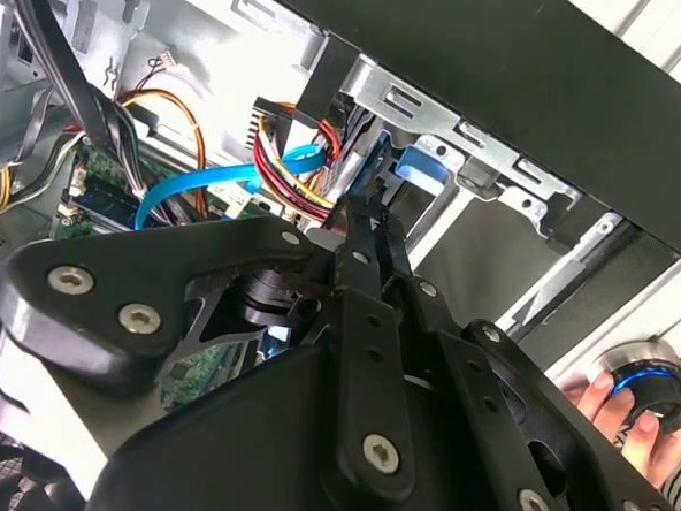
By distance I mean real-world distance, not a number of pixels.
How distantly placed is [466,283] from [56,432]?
0.224 m

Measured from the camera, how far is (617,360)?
0.385 meters

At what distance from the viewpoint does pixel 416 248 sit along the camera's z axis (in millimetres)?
174

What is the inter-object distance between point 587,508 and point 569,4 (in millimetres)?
112

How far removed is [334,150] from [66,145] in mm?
197

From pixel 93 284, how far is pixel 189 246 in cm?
2.2

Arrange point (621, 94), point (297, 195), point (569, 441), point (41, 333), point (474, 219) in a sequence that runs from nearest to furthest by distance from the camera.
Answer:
point (41, 333) → point (569, 441) → point (621, 94) → point (297, 195) → point (474, 219)

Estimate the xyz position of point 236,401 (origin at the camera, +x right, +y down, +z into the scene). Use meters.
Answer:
(-0.016, 0.022, 0.068)

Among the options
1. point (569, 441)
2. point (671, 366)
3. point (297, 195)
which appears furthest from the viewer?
point (671, 366)

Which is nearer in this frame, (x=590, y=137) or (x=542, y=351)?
(x=590, y=137)

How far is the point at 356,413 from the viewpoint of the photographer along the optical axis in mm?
67

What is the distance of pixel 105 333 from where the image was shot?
0.210ft

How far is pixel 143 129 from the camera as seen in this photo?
1.017 ft

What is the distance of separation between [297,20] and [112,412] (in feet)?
0.343

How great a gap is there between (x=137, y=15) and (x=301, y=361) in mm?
219

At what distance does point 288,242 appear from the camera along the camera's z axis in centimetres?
11.3

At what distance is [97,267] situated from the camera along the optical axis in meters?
0.074

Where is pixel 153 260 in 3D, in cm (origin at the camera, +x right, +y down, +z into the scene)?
(-3.4, 0.1, 8.2)

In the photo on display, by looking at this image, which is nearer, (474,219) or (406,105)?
(406,105)

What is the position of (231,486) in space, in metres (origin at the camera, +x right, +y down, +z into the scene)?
(-0.014, 0.029, 0.056)

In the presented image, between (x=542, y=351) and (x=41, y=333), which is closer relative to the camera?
(x=41, y=333)

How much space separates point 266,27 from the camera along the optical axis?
123 millimetres

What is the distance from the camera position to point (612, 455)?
92 mm
